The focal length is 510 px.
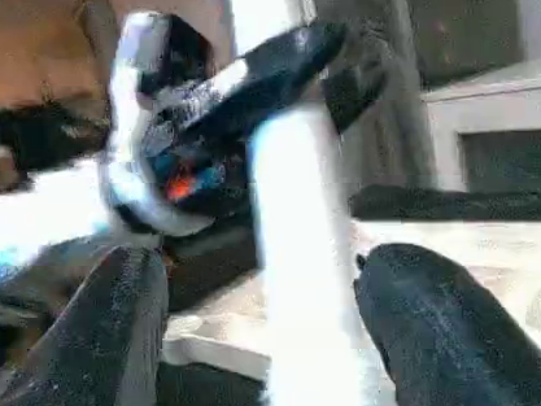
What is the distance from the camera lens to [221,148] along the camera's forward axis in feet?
0.811

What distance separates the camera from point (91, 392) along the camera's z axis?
0.064 m

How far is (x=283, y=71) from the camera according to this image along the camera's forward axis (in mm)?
228

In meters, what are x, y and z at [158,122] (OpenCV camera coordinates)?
(-0.053, -0.038, 0.243)

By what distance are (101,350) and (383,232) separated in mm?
770

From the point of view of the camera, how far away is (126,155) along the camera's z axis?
0.239m

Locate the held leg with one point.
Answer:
[306, 304]

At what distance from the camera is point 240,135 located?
0.813 feet

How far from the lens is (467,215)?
848 mm

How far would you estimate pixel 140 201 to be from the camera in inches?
9.58

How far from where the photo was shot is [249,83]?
0.753ft

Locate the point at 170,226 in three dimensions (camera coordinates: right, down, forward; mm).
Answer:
(-50, 12, 252)
